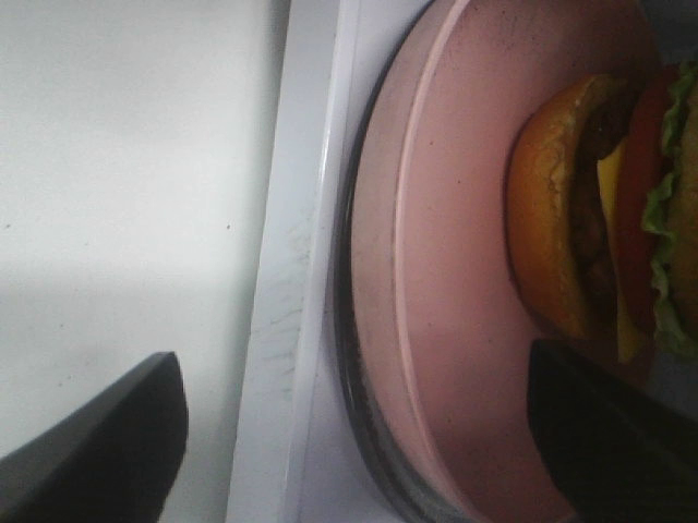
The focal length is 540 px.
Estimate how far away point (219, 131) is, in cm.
19.3
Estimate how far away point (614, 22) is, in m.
0.220
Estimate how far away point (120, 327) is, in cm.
17.5
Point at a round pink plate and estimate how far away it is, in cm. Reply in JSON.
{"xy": [447, 331], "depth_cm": 19.6}
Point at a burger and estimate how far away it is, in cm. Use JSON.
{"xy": [602, 182], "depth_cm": 17.9}
